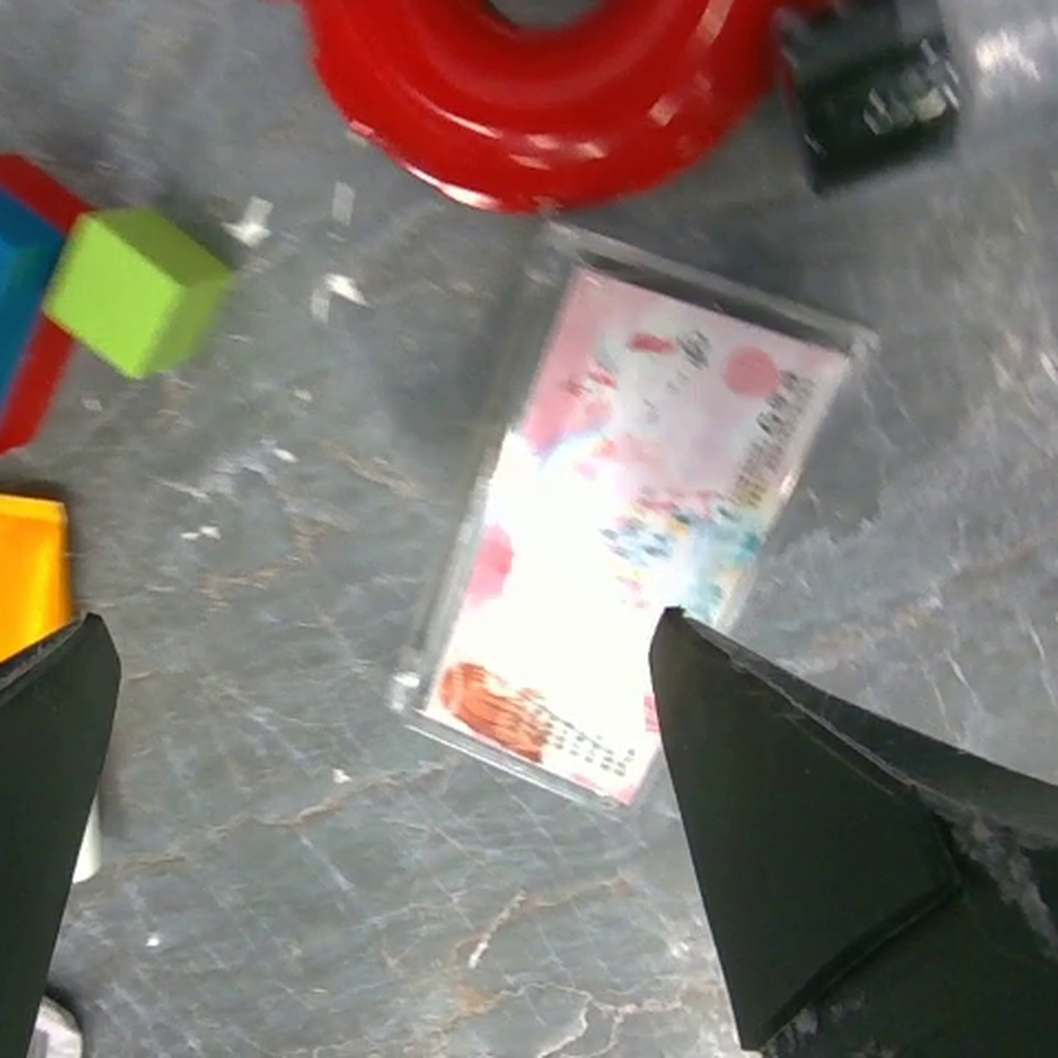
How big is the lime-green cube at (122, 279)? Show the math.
True span: about 3.4 cm
Edge pixels: (68, 240), (202, 337)
Span in the image = sqrt((202 - 68)^2 + (337 - 240)^2) = 165 px
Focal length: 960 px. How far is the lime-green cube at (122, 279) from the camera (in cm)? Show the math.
Distance from the camera = focal length * true span / span in the image = 960 * 3.4 / 165 = 19.8 cm
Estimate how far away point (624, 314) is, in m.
0.174
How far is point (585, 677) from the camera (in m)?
0.204
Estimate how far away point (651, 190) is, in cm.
17.8
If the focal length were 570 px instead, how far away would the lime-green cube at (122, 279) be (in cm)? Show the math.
Distance from the camera = focal length * true span / span in the image = 570 * 3.4 / 165 = 11.7 cm
